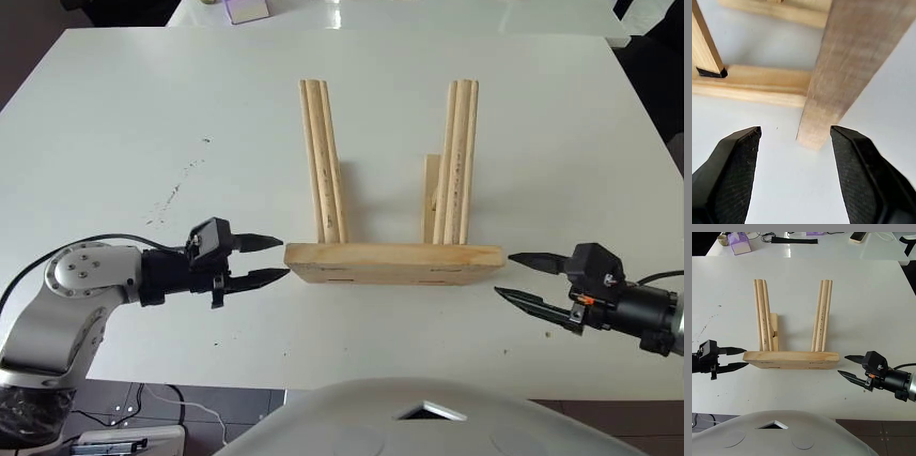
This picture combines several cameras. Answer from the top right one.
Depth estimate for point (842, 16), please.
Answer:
6.8 centimetres
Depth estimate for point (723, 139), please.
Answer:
7.2 centimetres
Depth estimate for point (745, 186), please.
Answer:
7.2 centimetres
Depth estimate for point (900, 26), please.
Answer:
6.5 centimetres
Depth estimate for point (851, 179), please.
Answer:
7.2 centimetres
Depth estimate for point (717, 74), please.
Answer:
18.9 centimetres
